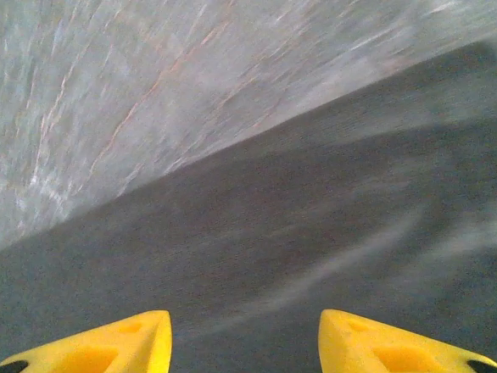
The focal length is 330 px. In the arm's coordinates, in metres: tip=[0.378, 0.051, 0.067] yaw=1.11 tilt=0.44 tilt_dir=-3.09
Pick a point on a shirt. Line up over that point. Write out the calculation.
Shirt: pixel (309, 237)
Going straight down, the gripper lands at: (272, 274)
Error right in the image ~ 0.016 m
Error up in the image ~ 0.016 m
Image right, in the arm's axes = (cos(yaw), sin(yaw)) = (cos(1.11), sin(1.11)) = (0.445, 0.896)
Image up, in the arm's axes = (-sin(yaw), cos(yaw)) = (-0.896, 0.445)
Move = error right * image right + error up * image up = 0.016 * (0.445, 0.896) + 0.016 * (-0.896, 0.445) = (-0.007, 0.021) m
New position = tip + move = (0.378, 0.051) + (-0.007, 0.021) = (0.371, 0.072) m
Length of the move = sqrt((-0.007)**2 + 0.021**2) = 0.022 m
Already lined up (within 0.02 m)? 0.022 >= 0.02, so no
